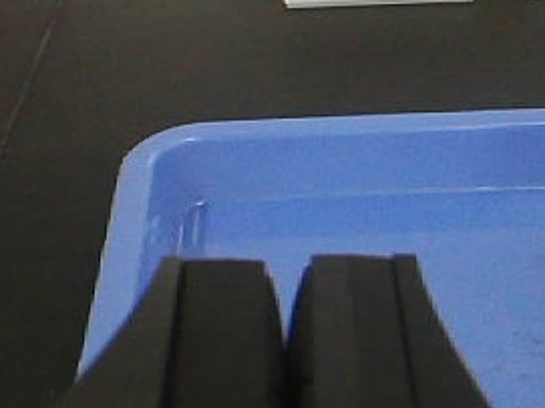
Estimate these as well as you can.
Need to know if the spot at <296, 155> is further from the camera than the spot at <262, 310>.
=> yes
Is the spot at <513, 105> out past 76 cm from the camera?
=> no
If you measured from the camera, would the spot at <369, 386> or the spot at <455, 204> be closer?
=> the spot at <369, 386>
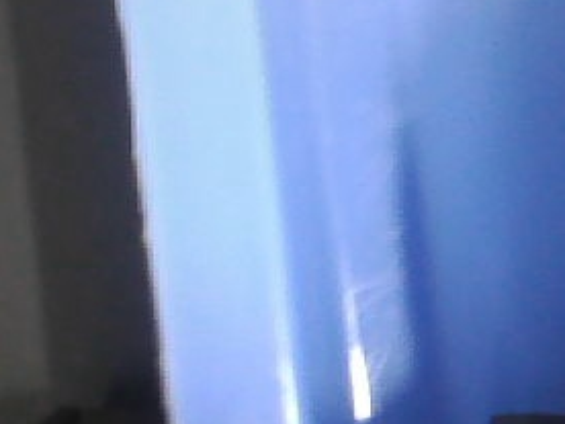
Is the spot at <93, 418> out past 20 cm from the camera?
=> no
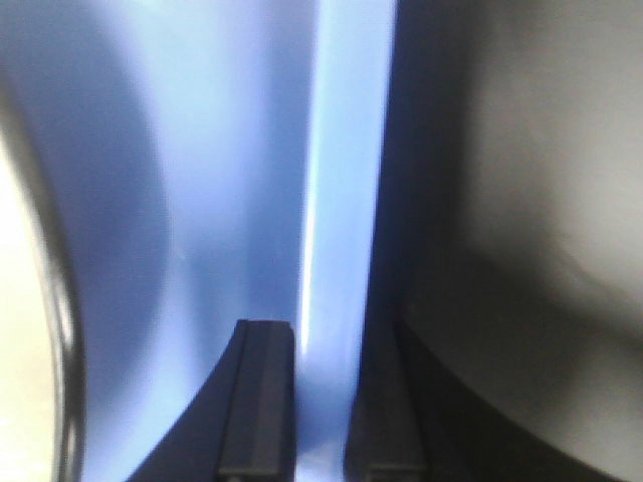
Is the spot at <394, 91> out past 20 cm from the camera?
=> no
